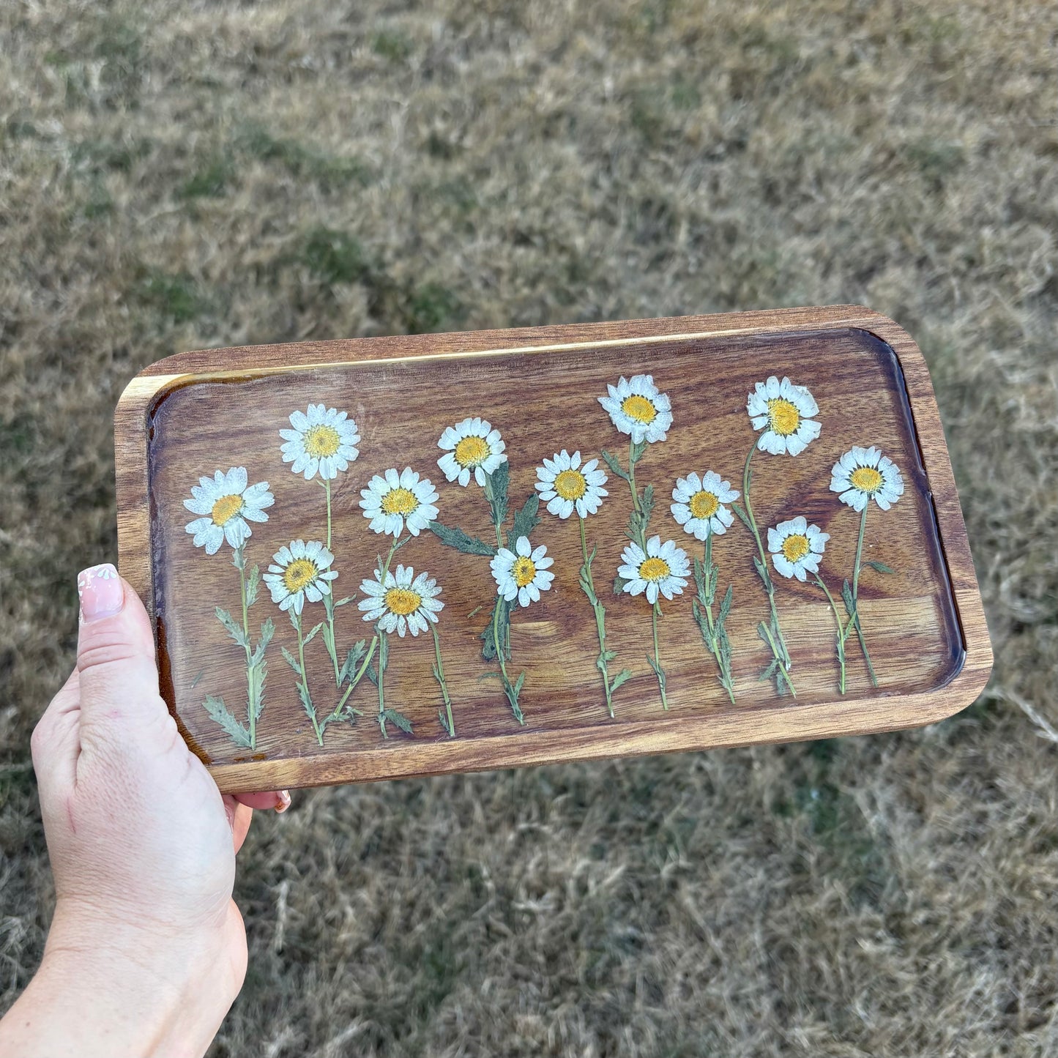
I'm wondering how far the wooden tray at (x=560, y=623) is from the pressed white daisy at (x=226, y=509). -> approximately 4.8 inches
Distance of the pressed white daisy at (x=226, y=509) from the lens? -> approximately 18.3 inches
How far is the spot at (x=983, y=479) located from the green flower stem at (x=767, y=584)? -> approximately 7.5 inches
Between the spot at (x=1043, y=431) and the spot at (x=431, y=822), what's the distance? -> approximately 12.9 inches
What's the z-distance of the green flower stem at (x=767, y=584) from the camera? -> approximately 18.5 inches
I want the depth gap: how far behind the wooden tray at (x=560, y=623) is the spot at (x=1043, y=431)? -> approximately 6.0 inches
does the spot at (x=881, y=654) sit closer to the lens than the spot at (x=431, y=822) does -> yes
What's the distance to the spot at (x=983, y=479) from the camera position? -> approximately 24.0 inches
